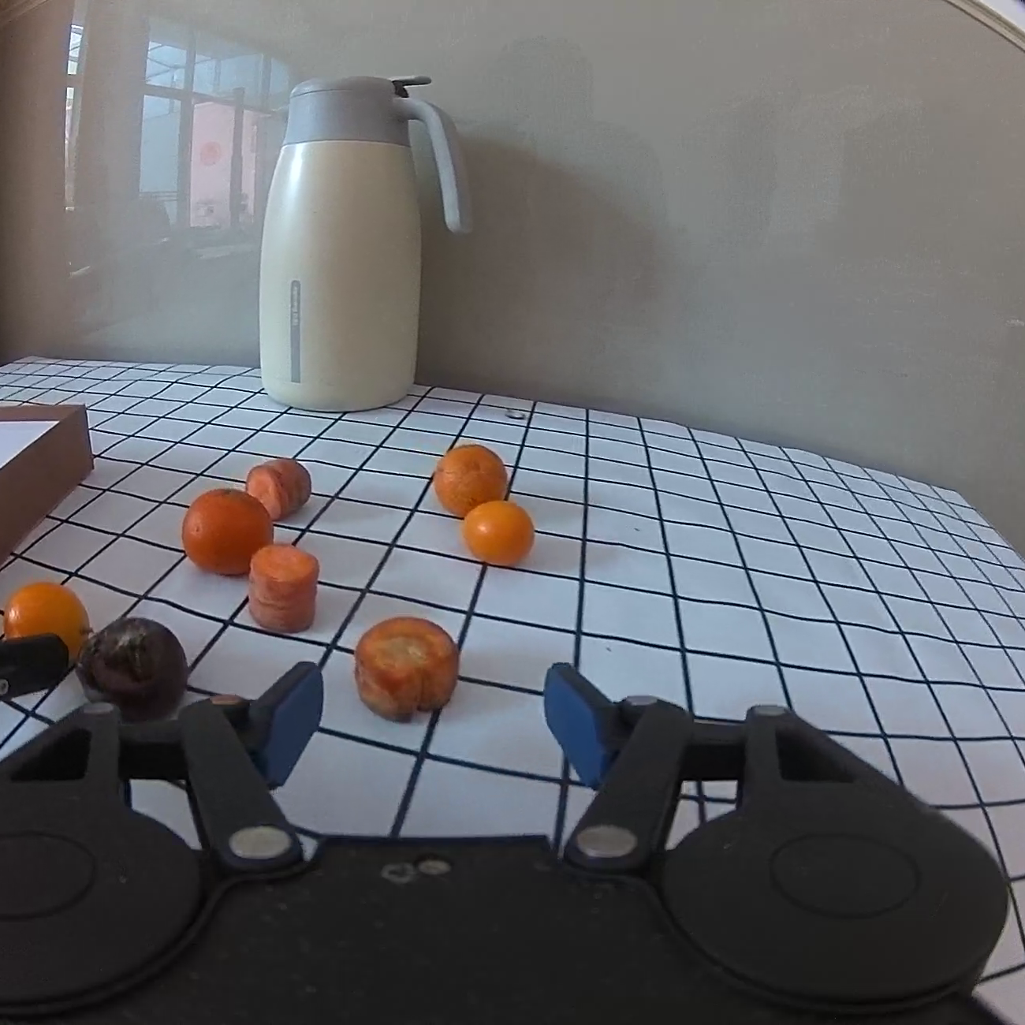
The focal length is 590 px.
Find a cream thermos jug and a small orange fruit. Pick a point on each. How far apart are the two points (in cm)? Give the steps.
Cream thermos jug: at (341, 244), depth ~ 39.4 cm
Small orange fruit: at (228, 524), depth ~ 25.3 cm
Offset across the image ~ 21.3 cm
Depth offset = 39.4 - 25.3 = 14.1 cm
Distance = sqrt(offset across the image**2 + depth offset**2) = sqrt(21.3**2 + 14.1**2) = 25.5 cm
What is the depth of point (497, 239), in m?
0.48
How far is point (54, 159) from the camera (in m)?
0.52
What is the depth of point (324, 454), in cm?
39.4
